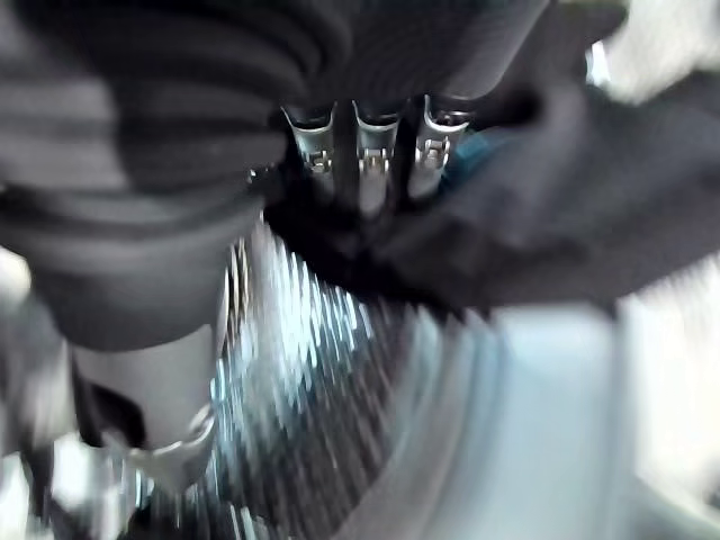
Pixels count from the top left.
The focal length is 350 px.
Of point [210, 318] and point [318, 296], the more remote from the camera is point [318, 296].
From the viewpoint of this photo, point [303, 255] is 11.9 cm away.
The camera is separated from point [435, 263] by 11.2 cm.
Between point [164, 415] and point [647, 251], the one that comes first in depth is point [164, 415].
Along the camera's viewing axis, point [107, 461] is 13.0 cm out.
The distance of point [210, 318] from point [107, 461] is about 10.9 cm.
